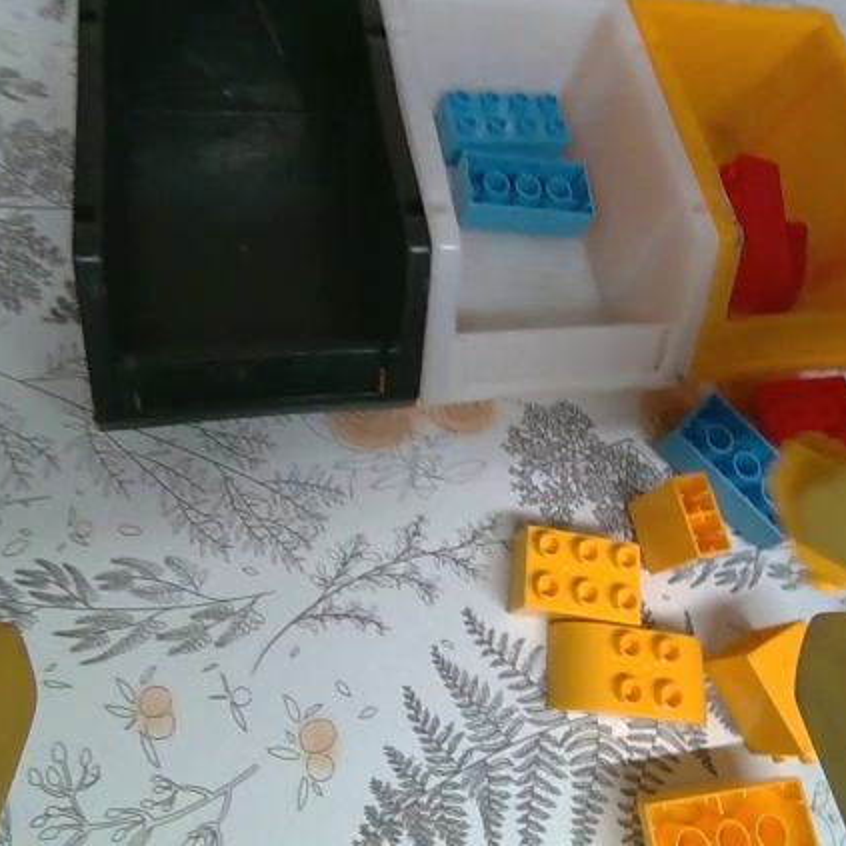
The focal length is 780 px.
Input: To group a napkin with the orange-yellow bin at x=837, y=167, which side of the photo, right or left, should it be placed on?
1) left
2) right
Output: 2) right
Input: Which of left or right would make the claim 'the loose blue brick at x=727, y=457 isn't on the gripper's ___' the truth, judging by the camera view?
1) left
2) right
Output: 1) left
